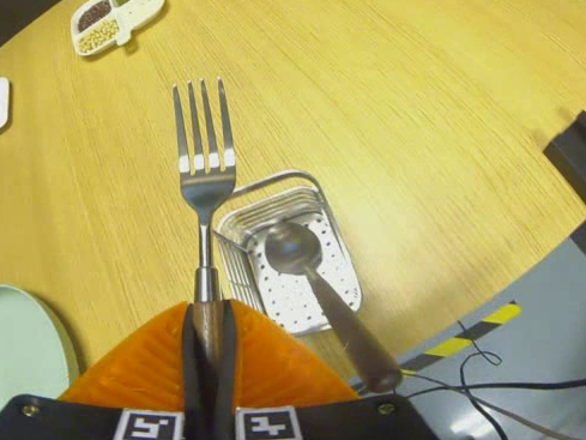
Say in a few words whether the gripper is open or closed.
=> Closed on a fork's handle
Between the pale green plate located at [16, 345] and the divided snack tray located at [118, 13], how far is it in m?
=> Approximately 0.533 metres.
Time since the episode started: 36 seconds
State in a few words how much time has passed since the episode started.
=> 36 seconds
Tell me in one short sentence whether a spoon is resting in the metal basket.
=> Yes, a spoon is resting in the metal basket.
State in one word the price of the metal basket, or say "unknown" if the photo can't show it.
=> Unknown
